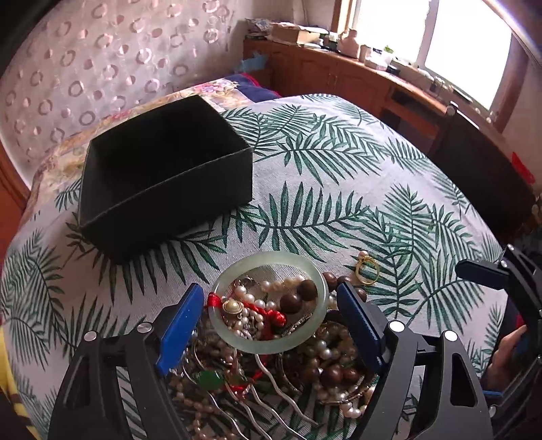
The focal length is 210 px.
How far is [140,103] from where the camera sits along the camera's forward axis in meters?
1.331

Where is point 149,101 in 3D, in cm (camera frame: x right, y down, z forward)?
(-108.9, -116.4, 137.5)

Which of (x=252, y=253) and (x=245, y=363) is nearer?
(x=245, y=363)

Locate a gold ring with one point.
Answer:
(368, 269)

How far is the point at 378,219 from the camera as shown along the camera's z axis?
177mm

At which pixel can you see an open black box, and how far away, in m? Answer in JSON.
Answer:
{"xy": [163, 169], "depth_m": 0.192}

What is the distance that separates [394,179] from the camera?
0.693 ft

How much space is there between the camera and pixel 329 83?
1.114 meters

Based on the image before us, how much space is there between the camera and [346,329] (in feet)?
0.377

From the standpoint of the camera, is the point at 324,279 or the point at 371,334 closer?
the point at 371,334

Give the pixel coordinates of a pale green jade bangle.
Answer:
(271, 305)

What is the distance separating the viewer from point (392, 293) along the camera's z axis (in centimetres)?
13.9

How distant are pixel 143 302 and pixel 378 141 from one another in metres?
0.331

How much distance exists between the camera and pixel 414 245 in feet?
0.535

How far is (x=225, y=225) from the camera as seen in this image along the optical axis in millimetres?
162

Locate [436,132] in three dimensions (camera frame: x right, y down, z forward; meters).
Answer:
(0.884, -0.524, 0.755)

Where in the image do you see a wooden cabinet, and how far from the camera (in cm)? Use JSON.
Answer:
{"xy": [339, 71], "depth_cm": 99.8}

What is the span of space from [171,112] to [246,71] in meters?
1.627

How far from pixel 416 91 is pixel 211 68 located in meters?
1.702

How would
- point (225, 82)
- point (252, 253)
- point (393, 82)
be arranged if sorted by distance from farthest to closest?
point (225, 82) → point (393, 82) → point (252, 253)

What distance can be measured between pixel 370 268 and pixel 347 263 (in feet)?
0.067
